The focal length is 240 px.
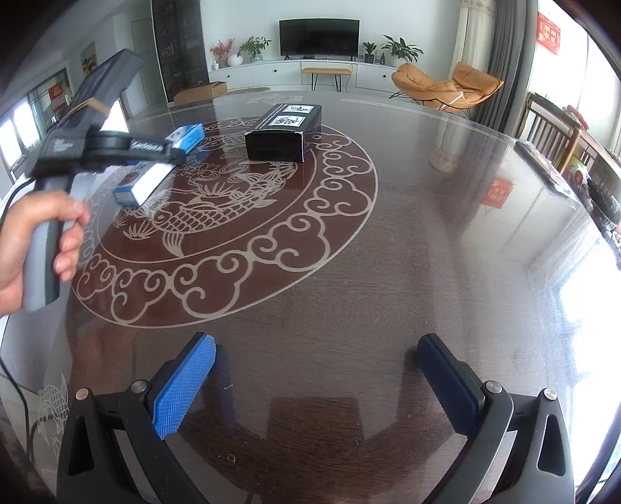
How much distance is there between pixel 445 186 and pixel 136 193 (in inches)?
11.83

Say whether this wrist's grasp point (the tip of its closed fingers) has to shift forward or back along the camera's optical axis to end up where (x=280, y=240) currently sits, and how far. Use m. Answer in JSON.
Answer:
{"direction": "forward", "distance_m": 0.026}

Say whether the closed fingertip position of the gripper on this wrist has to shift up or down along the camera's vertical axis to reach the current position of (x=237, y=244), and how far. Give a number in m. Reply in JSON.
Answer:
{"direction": "up", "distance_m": 0.051}

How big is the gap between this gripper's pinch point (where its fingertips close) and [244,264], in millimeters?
59

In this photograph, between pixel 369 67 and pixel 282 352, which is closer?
pixel 282 352

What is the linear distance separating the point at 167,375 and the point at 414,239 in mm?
164

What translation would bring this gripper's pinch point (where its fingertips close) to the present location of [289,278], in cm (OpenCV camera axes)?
(-1.6, -2.9, 0.9)

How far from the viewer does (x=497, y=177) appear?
0.23 metres

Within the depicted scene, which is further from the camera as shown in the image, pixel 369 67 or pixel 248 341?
pixel 369 67

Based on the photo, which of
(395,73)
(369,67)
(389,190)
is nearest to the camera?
(389,190)

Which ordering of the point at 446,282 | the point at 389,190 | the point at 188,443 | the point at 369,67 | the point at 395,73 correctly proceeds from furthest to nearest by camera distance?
the point at 369,67 → the point at 395,73 → the point at 389,190 → the point at 446,282 → the point at 188,443

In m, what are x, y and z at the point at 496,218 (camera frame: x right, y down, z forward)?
(0.173, -0.045, 0.176)

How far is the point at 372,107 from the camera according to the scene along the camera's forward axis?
0.35 meters

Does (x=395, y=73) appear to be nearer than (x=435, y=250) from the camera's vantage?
No

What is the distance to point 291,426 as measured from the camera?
0.297ft

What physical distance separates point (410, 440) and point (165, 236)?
20.8 cm

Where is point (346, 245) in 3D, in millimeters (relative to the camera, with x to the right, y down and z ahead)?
(21, -13, 153)

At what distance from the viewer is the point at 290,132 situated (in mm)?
190

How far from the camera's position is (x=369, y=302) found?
128 mm

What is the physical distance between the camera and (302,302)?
129 mm

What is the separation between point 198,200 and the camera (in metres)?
0.18

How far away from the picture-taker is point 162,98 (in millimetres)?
2615

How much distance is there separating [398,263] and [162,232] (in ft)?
0.58

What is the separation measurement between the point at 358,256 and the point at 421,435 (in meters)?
0.11

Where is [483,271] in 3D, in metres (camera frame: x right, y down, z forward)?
(0.122, 0.004, 0.140)

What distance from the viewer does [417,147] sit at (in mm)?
250

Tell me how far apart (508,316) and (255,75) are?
10.144ft
